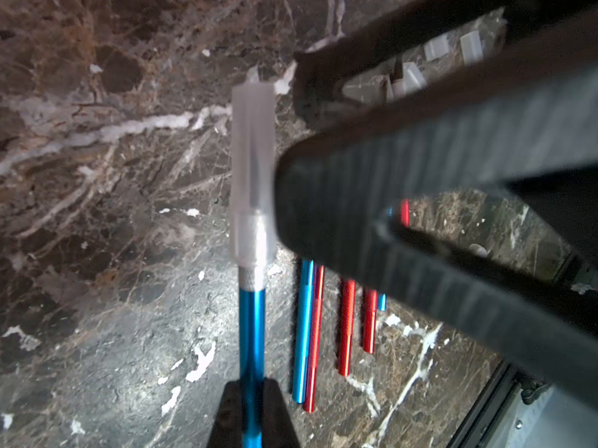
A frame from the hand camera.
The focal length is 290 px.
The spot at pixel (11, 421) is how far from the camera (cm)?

About 9.8 centimetres.

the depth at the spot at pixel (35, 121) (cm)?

Close to 9.4 centimetres.

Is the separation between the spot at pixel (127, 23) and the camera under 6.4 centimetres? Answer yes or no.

No

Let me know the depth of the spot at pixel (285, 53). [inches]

6.0 inches, roughly.

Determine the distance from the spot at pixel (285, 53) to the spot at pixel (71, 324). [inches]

That's roughly 6.1 inches.

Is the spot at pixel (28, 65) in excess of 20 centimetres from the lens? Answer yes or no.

No

